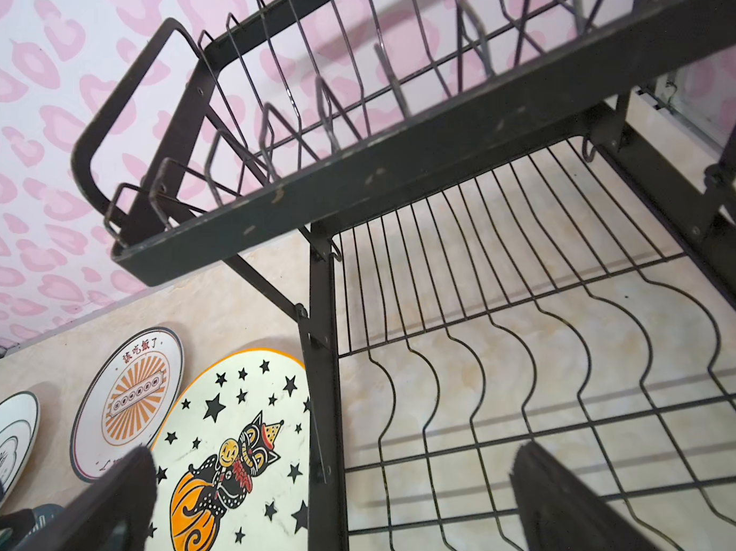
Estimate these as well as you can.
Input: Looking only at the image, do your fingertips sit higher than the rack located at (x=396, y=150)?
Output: no
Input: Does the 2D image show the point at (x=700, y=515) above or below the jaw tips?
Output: below
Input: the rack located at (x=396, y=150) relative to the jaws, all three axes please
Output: right: 2.0 centimetres, then up: 6.8 centimetres, then forward: 4.4 centimetres
